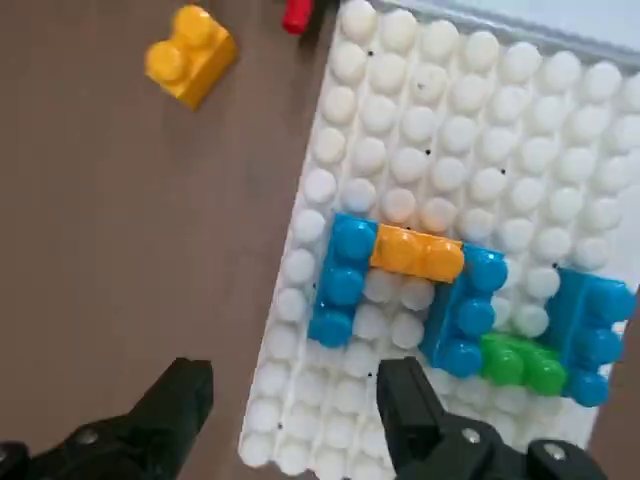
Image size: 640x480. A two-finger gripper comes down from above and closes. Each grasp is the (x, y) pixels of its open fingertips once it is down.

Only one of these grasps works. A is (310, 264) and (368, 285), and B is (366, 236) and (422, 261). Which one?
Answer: A

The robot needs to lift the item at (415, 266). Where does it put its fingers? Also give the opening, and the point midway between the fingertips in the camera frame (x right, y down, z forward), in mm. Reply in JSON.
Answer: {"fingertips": [[400, 284], [418, 216]], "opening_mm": 52, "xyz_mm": [65, 5, 290]}

